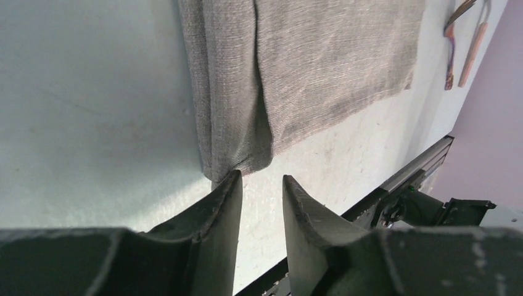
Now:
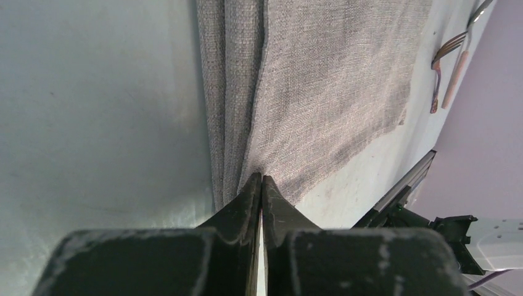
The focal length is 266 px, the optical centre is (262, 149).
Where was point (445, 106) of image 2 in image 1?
[463, 84]
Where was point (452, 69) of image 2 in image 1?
[470, 41]
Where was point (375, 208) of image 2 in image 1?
[384, 188]
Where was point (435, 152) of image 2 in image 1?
[452, 138]
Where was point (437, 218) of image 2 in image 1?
[452, 199]
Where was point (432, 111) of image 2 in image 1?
[446, 87]
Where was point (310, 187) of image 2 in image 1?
[303, 136]
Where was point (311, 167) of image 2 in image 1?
[305, 115]
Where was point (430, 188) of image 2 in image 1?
[447, 176]
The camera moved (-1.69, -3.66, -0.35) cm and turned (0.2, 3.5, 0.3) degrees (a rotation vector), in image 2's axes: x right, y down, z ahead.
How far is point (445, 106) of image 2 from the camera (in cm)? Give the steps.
Match in image 1: (463, 84)
Lens distortion: small
Corrected for the turn = (463, 84) rotated by (-0.2, -3.5, -0.3) degrees = (438, 87)
Parallax in y = 87 - 106 = -19 px
Pixels from centre = 87 - 149 = -62 px
Depth = (focal length × move down - pixels from centre × move ahead) / parallax = (266 × (-3.66) - (-62) × (-0.35)) / (-19) = (-973.56 - 21.7) / (-19) = -995.26 / (-19) = 52.4 cm
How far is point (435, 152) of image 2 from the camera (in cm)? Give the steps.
Match in image 1: (452, 138)
Lens distortion: small
Corrected for the turn = (452, 138) rotated by (-0.2, -3.5, -0.3) degrees = (428, 138)
Parallax in y = 138 - 152 = -14 px
Pixels from centre = 138 - 149 = -11 px
Depth = (focal length × move down - pixels from centre × move ahead) / parallax = (266 × (-3.66) - (-11) × (-0.35)) / (-14) = (-973.56 - 3.85) / (-14) = -977.41 / (-14) = 69.8 cm
